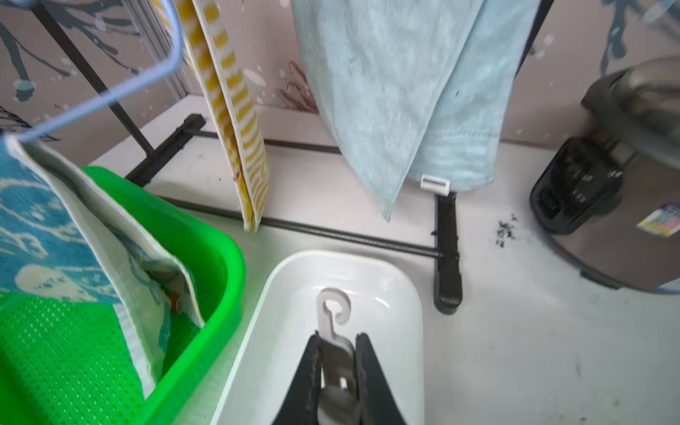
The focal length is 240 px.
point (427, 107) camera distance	7.3 in.
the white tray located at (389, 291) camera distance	10.9 in.
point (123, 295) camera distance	7.9 in.
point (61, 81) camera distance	20.3 in.
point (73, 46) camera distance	13.9 in.
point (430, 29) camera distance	7.0 in.
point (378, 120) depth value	11.1 in.
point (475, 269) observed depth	12.7 in.
